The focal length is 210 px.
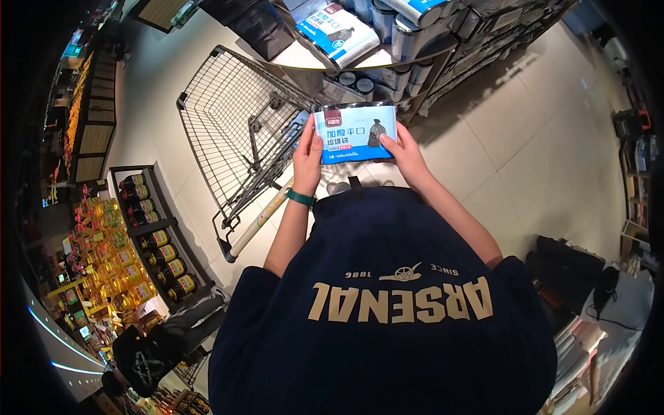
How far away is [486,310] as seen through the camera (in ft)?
0.572

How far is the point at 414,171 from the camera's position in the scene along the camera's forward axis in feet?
1.232

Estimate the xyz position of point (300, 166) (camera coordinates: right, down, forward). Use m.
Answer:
(-0.075, -0.081, 0.394)

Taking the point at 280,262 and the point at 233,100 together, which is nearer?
the point at 280,262

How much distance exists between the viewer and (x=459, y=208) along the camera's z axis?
1.145 ft

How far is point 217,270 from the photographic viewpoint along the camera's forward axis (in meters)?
1.614

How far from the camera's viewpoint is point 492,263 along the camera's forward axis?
0.317 metres

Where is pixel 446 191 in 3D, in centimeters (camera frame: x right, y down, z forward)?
(19.9, -3.2, 36.3)

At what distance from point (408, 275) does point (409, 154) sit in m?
0.229

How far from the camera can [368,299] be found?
0.222m

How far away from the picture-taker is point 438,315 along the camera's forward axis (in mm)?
188

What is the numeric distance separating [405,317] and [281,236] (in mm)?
286

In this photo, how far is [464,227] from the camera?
0.329 metres

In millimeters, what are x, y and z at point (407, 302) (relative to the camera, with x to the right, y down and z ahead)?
(74, 104, 211)

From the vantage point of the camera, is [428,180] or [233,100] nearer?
[428,180]

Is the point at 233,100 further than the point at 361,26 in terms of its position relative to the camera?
Yes

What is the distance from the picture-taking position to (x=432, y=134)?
121.9cm

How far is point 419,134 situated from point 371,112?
100.3 centimetres

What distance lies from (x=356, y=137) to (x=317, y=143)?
74 mm

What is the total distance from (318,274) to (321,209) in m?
0.287

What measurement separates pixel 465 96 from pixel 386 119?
1162mm
